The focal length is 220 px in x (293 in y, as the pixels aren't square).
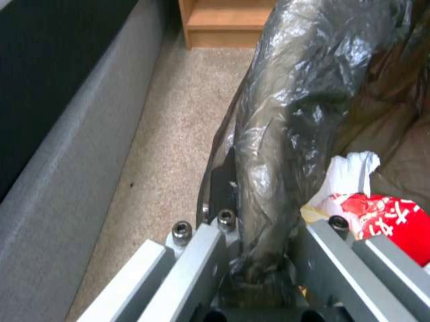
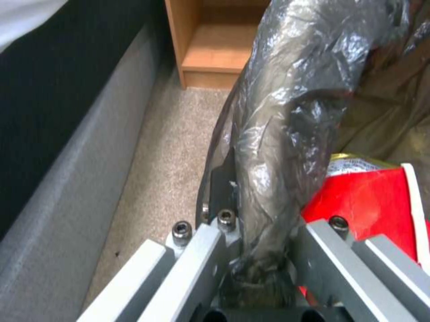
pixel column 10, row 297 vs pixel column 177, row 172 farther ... pixel column 177, row 172
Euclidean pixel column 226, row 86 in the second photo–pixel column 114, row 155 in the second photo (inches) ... 14.8
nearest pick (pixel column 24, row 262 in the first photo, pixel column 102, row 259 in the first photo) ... pixel column 24, row 262 in the first photo
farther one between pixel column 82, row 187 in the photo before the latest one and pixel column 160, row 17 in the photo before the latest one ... pixel column 160, row 17 in the photo before the latest one
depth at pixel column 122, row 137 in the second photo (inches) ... 20.9
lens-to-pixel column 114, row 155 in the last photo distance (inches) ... 19.6
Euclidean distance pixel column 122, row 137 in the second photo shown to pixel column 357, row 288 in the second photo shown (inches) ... 21.2
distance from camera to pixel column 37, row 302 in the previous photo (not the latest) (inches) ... 13.5
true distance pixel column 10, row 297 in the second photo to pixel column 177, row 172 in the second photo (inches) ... 13.9
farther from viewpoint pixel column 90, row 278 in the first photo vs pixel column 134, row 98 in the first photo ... pixel column 134, row 98 in the first photo
